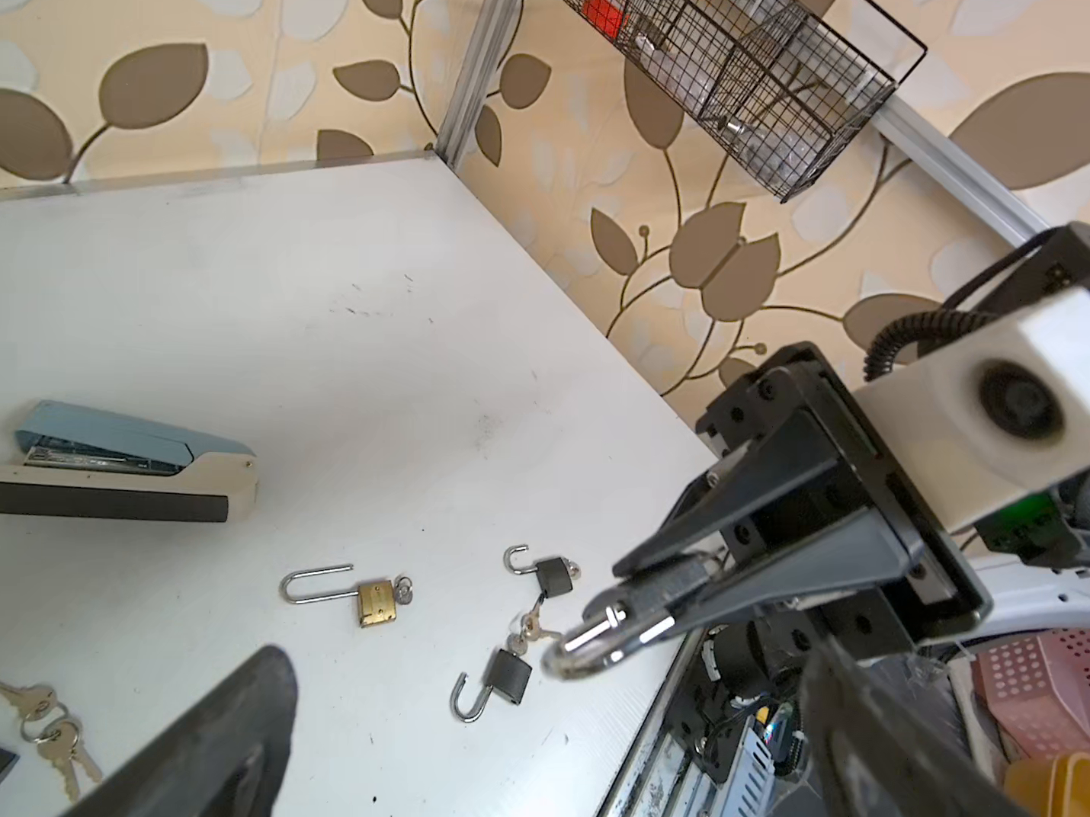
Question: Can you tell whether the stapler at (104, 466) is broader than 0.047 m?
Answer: Yes.

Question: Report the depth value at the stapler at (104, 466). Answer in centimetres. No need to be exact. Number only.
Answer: 35

